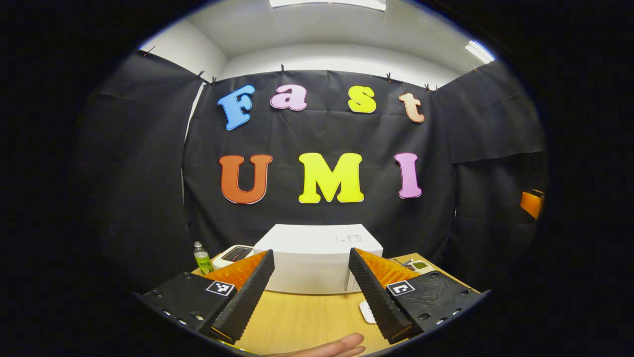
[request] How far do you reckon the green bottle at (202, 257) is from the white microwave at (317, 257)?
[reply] Approx. 42.8 cm
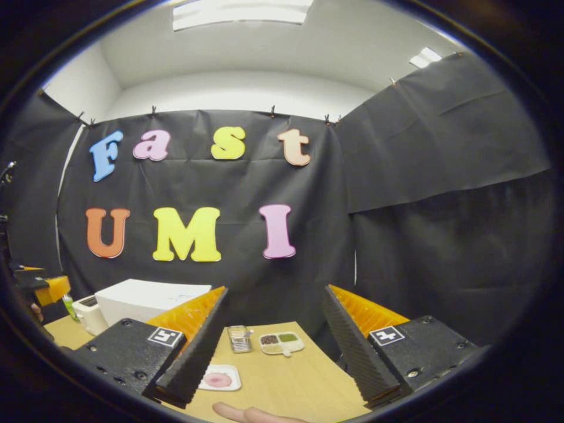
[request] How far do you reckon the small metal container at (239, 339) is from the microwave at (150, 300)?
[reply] Approx. 34.6 cm
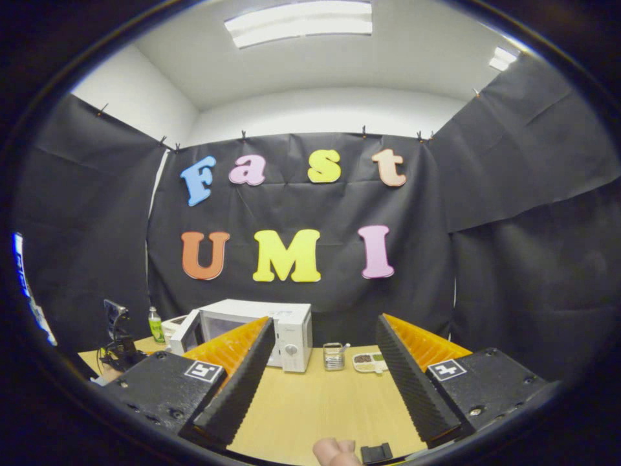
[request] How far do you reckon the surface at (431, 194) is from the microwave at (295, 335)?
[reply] Approx. 113.0 cm
